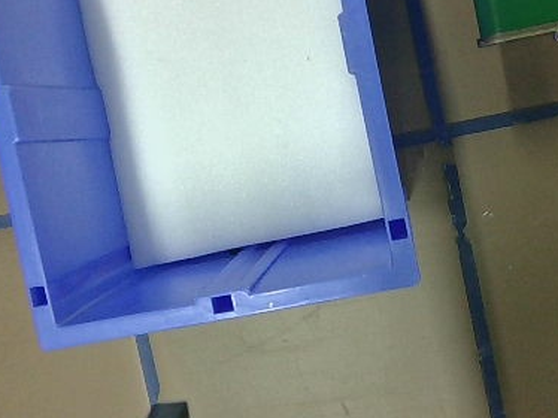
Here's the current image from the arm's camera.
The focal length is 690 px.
Please report the distance between the lens and the point at (385, 257). Answer: It's 36.2 cm away.
What is the distance between the point at (166, 75) and the point at (473, 376), measured point to point? Answer: My estimate is 29.2 cm.
Under 100 cm from the camera, the point at (408, 415)? Yes or no? Answer: Yes.
Where along the depth axis is the point at (226, 30), counting from the camera? Answer: Roughly 44.0 cm.
For the point at (166, 75) and the point at (78, 381), whose distance to the camera is larger? Answer: The point at (78, 381) is deeper.
is the camera less than 80 cm away from the point at (473, 376)
Yes or no? Answer: Yes.
Give the depth of the point at (254, 205) relative to the camera. Answer: Close to 45.0 cm.
